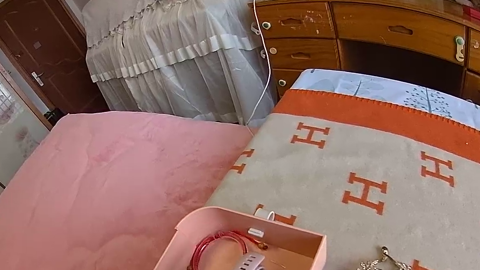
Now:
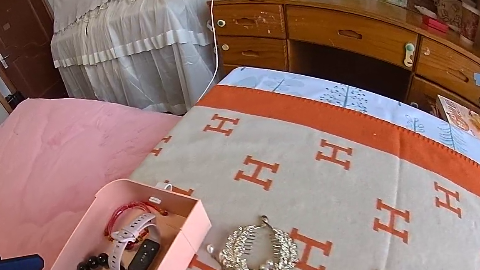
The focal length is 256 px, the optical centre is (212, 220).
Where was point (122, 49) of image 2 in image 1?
[163, 59]
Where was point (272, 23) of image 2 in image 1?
[320, 23]
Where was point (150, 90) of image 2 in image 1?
[197, 100]
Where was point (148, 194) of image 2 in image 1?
[246, 224]
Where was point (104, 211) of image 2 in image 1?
[188, 245]
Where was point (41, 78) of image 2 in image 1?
[80, 93]
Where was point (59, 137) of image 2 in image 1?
[107, 153]
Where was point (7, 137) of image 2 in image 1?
[49, 154]
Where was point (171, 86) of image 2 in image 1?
[219, 94]
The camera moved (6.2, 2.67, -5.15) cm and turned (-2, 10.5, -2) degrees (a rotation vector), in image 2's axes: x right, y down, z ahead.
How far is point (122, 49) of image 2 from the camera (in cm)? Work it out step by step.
Match in image 1: (163, 59)
Lens distortion: too large to triangulate
Depth by eye ≈ 112.4 cm
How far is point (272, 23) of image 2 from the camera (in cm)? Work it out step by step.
Match in image 1: (320, 23)
Lens distortion: too large to triangulate
Depth by eye ≈ 73.7 cm
